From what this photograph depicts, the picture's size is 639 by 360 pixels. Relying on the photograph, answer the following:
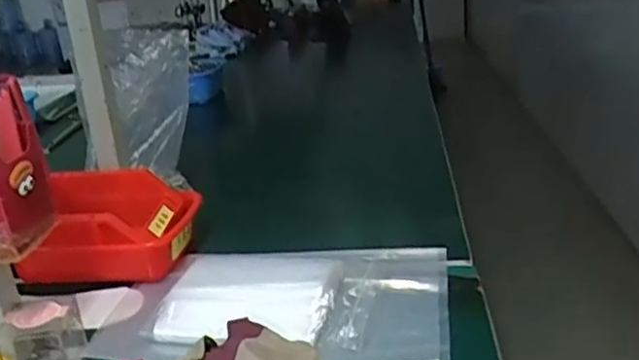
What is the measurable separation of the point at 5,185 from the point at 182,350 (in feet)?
0.697

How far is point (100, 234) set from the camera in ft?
2.207

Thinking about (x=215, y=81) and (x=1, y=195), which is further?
(x=215, y=81)

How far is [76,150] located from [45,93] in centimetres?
25.0

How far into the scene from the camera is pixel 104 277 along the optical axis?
0.704m

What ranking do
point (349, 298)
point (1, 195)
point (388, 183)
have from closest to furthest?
point (1, 195)
point (349, 298)
point (388, 183)

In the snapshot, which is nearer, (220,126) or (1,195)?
(1,195)

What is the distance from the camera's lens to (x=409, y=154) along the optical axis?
44.69 inches

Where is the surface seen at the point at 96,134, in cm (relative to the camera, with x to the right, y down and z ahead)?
(-28.0, -5.7, 81.8)

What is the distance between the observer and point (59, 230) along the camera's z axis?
67.0 centimetres

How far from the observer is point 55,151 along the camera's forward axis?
1.236m

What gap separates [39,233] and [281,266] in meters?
0.219

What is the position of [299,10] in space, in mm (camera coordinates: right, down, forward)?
(-78, -669, 2571)

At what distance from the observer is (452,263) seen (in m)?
0.687

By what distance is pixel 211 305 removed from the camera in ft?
1.932

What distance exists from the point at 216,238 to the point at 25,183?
3.448 ft

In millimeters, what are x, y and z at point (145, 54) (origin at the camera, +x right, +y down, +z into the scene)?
(-234, -169, 874)

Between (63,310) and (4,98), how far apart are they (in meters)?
0.184

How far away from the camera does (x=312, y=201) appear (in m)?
1.431

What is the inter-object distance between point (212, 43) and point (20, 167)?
1.544 m

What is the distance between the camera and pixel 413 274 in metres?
0.670

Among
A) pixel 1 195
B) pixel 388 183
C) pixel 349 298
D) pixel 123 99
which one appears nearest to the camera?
pixel 1 195

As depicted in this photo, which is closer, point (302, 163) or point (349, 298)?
point (349, 298)
